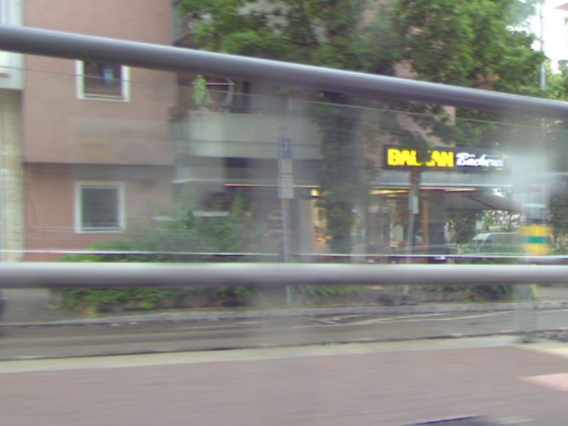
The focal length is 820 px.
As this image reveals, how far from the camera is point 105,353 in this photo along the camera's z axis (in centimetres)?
981

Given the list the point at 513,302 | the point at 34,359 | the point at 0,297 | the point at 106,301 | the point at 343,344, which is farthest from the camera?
the point at 106,301

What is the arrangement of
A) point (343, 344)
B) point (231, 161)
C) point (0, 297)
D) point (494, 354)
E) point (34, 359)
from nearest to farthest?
point (494, 354)
point (343, 344)
point (34, 359)
point (0, 297)
point (231, 161)

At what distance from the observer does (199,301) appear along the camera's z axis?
54.8 feet

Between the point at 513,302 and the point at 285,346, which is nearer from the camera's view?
the point at 285,346

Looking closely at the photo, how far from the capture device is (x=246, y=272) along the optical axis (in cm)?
166

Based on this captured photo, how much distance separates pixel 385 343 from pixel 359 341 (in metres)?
0.13

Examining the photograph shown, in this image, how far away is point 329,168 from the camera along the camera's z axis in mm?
18744

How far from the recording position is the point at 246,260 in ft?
5.35

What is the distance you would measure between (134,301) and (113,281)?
555 mm

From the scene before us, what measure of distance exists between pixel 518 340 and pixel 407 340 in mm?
577

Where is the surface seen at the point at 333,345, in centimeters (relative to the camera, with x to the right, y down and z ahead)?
(25, 61, 390)

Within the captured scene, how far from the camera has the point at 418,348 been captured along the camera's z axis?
3.87m

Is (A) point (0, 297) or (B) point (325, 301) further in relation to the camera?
(B) point (325, 301)

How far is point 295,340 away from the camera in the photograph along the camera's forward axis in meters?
4.03

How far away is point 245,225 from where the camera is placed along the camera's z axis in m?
1.85

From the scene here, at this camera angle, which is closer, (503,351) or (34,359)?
(503,351)

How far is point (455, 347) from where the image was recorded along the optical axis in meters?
3.83

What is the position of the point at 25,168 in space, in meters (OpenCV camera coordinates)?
(-0.47, -0.08, 1.58)

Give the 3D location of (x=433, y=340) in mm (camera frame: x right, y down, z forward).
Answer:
(757, 615, 4012)

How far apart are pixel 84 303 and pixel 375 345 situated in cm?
1286

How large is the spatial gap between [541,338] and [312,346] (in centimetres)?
125

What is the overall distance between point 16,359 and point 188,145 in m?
10.5
